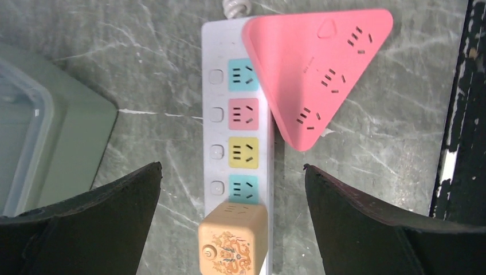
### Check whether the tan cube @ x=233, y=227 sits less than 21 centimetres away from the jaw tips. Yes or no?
yes

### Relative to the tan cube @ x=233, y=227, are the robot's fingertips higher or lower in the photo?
The robot's fingertips are higher in the photo.

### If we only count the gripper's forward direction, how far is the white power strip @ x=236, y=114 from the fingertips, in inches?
4.4 inches in the pointing direction.

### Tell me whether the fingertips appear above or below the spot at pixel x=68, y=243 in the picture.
In the picture, the fingertips are above the spot at pixel x=68, y=243.

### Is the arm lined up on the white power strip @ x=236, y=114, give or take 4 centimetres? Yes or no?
no

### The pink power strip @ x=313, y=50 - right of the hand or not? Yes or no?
yes

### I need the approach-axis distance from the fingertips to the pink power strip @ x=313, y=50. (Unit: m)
That'd be 0.120 metres.

